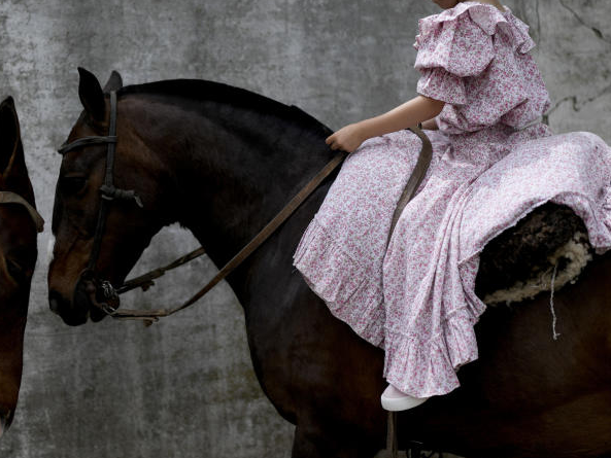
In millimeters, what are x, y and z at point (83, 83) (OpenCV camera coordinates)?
(-727, -477, 2252)

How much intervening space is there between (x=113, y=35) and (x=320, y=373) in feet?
6.70

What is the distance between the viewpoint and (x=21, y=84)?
3235 mm

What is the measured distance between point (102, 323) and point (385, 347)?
1.78 metres

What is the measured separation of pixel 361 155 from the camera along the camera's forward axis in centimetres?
227

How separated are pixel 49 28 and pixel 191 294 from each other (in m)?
1.46

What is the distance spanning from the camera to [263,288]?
2314mm

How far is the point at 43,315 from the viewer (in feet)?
10.7

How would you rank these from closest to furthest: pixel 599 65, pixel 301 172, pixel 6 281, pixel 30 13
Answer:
1. pixel 6 281
2. pixel 301 172
3. pixel 30 13
4. pixel 599 65

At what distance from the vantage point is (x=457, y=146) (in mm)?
2279

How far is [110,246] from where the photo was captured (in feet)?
7.74

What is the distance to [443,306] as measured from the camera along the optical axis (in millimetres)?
1957

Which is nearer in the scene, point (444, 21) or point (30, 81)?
point (444, 21)

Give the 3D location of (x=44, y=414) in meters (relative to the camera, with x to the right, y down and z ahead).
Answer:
(-1.23, 0.88, 3.26)

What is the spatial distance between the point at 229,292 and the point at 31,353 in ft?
3.26

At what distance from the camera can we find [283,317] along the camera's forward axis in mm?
2236

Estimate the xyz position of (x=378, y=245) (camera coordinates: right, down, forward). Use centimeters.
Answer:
(21, 5, 208)

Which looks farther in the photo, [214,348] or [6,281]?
[214,348]

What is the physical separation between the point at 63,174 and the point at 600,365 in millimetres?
1735

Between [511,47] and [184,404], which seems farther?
[184,404]

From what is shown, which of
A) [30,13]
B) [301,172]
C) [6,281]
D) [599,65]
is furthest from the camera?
[599,65]

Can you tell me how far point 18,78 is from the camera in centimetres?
323

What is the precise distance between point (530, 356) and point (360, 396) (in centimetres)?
51
